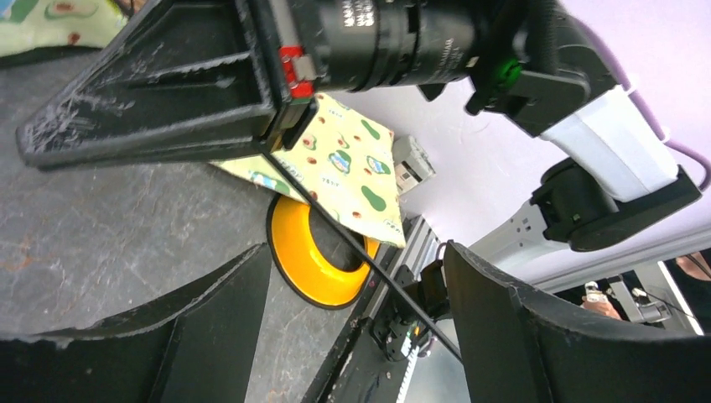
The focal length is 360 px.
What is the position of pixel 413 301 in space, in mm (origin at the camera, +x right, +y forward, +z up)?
(90, 621, -171)

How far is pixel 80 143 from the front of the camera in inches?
4.64

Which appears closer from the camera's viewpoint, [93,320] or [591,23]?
[93,320]

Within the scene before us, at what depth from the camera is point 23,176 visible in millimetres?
327

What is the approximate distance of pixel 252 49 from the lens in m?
0.13

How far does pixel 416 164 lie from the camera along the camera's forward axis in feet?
2.55

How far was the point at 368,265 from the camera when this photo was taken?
1.753 feet

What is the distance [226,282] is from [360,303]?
53.6 cm

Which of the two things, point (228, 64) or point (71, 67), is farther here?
point (71, 67)

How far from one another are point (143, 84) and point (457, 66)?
14.9 centimetres

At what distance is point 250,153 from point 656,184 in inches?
14.44

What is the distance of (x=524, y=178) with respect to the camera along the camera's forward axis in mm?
798

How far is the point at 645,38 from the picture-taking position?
58.8 cm

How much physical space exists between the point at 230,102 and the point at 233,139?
0.56 inches

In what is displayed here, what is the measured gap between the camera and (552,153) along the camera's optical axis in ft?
2.48

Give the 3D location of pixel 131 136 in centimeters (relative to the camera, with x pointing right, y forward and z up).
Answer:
(-7.9, 12.3, 2.3)

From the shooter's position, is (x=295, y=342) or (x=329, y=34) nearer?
(x=329, y=34)

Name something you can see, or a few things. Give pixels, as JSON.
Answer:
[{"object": "pole", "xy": [371, 262]}]
